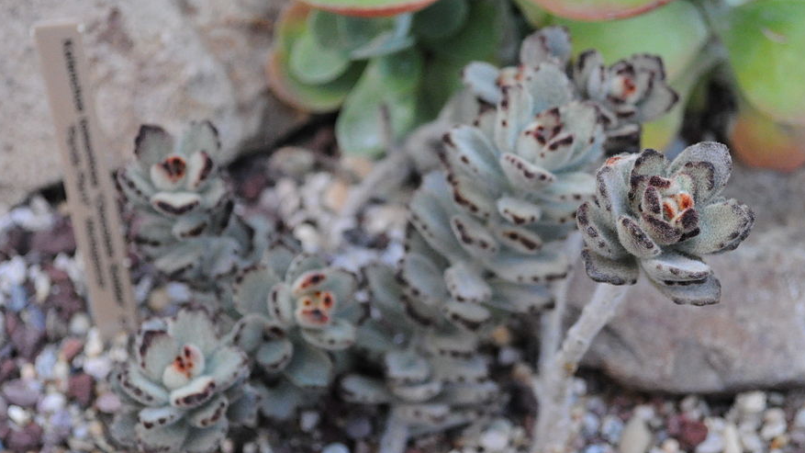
(1) How wide is the plant label stake at x=85, y=175, for grasping purposes? Tell me briefly.
Solution: Maybe 17 millimetres.
(2) For my lab report, what is the width of the succulent rosette at x=295, y=324? Tell me briefly.
Solution: About 59 millimetres.
(3) please estimate depth for the plant label stake at x=85, y=175
Answer in a sentence.
Solution: I'd say 565 millimetres.
(4) Between the succulent rosette at x=295, y=324 and the plant label stake at x=85, y=175, what's the distance? Tell me briefly.
Solution: Around 111 millimetres.
